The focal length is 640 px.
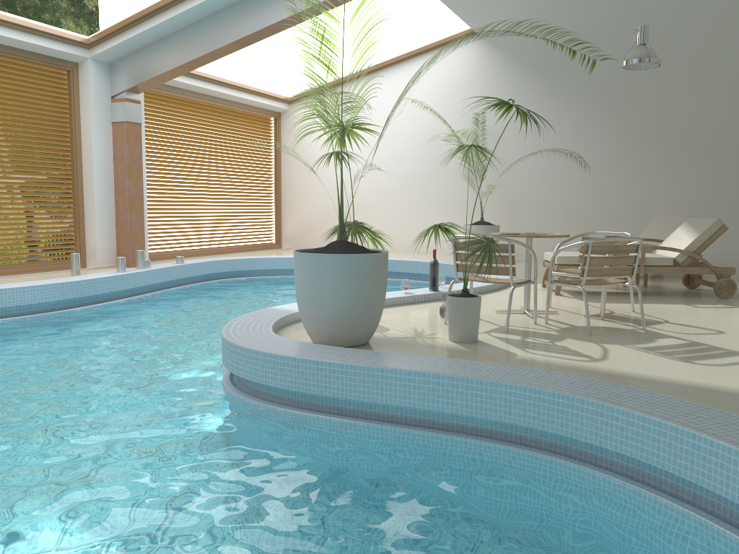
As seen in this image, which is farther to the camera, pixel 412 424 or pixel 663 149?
pixel 663 149

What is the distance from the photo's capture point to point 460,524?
2.45 metres

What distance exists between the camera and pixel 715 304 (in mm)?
6463

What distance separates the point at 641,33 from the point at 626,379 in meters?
6.90

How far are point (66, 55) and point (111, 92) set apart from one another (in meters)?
0.80

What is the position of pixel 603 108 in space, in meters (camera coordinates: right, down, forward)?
(4.14, -2.98, 11.31)

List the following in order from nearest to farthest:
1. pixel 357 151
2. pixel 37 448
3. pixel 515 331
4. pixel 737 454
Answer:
1. pixel 737 454
2. pixel 37 448
3. pixel 515 331
4. pixel 357 151

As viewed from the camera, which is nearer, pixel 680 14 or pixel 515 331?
pixel 515 331

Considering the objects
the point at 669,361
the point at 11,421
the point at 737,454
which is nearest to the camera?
the point at 737,454

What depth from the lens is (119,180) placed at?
31.9 feet

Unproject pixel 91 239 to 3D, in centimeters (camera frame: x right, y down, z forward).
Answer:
(-416, -56, 957)

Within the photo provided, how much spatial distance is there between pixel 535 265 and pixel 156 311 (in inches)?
173

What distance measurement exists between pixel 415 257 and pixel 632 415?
30.8 feet

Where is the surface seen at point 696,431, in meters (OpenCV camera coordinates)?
(1.29, 0.61, 2.51)

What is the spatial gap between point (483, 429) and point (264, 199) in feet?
37.5

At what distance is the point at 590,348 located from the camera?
435 cm

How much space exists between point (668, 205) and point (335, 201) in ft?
21.3

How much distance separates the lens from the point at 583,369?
12.4 ft

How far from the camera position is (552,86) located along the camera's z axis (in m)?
11.6

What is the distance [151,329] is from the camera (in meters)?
6.27

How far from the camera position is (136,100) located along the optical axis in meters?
9.68

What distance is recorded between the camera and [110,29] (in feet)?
29.1

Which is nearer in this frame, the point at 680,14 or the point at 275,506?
the point at 275,506
